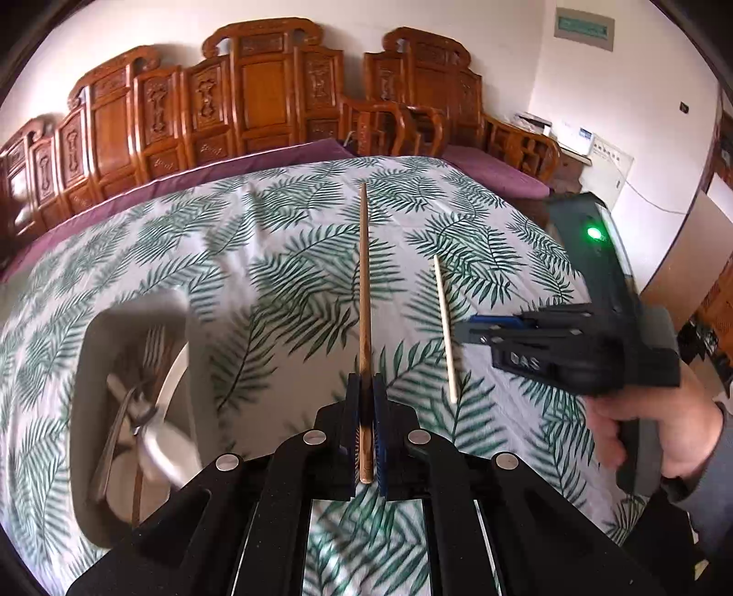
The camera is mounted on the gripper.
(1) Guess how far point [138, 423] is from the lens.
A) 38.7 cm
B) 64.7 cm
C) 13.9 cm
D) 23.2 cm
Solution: C
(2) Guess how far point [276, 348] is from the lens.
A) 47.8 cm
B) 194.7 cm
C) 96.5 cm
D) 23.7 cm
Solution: D
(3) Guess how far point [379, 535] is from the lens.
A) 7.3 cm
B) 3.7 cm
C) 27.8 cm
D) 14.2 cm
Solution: D
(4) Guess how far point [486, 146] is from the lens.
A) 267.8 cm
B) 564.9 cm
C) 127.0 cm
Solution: C
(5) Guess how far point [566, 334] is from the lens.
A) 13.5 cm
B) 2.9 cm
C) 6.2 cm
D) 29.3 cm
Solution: A
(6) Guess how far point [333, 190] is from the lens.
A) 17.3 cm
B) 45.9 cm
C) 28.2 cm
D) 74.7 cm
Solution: B
